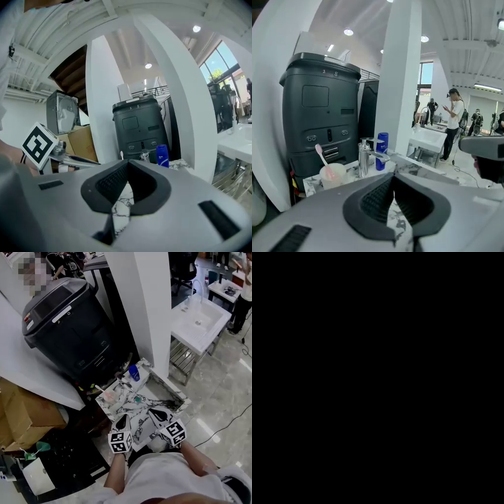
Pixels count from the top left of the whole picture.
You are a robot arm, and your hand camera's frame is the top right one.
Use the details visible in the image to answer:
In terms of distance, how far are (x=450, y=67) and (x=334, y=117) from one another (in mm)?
3788

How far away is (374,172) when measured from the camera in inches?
14.74

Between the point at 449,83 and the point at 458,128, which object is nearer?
the point at 458,128

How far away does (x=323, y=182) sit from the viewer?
22.1 cm

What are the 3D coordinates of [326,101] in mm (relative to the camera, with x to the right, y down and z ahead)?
(-325, -157, 522)

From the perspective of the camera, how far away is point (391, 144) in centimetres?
63.4

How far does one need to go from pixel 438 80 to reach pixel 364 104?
17.248ft

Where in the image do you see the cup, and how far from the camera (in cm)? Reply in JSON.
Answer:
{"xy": [332, 171], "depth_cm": 25.2}

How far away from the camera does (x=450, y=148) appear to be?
157.5cm

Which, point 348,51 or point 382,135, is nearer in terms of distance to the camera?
point 382,135

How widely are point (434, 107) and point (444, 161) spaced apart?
3.000m

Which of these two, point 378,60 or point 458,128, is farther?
point 378,60

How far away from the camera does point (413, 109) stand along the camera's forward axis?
2.168ft

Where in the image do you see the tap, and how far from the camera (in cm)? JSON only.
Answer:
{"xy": [364, 155], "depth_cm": 31.5}

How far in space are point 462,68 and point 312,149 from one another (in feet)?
13.443

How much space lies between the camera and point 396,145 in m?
0.606

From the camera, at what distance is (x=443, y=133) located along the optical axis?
3.565 feet

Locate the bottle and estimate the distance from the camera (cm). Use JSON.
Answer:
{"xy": [382, 149], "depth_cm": 36.6}

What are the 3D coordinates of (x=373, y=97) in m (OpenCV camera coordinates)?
(-0.048, -0.285, 0.890)

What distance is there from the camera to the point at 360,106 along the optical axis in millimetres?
1000
